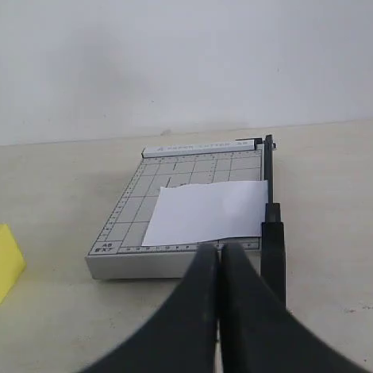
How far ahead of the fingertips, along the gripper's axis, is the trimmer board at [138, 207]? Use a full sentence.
Along the gripper's pointing direction, the trimmer board at [138, 207] lies ahead of the fingertips by 31.2 cm.
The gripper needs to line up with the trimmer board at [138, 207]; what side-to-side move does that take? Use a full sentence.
The left/right gap between the gripper fingers and the trimmer board at [138, 207] measures 9.1 cm left.
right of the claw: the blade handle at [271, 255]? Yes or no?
yes
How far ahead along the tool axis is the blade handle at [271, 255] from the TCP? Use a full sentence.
Looking down the gripper's axis, the fingertips are behind the blade handle at [271, 255] by 17.0 cm.
